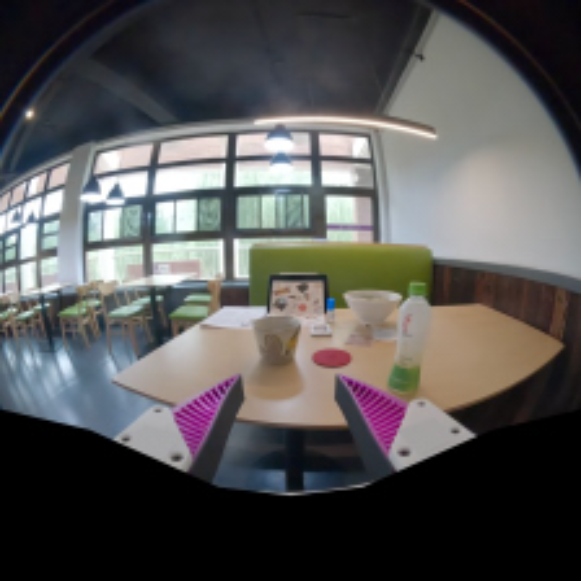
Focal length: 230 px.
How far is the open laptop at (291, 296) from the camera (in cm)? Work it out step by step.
True size ≈ 23.1 cm
Edge pixels: (268, 296), (325, 296)
Apparent size = 325 - 268 = 57 px
Depth = focal length · true size / apparent size = 230 · 23.1 / 57 = 93.2 cm
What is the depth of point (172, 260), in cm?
315.8
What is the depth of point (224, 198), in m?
3.09
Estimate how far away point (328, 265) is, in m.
1.48
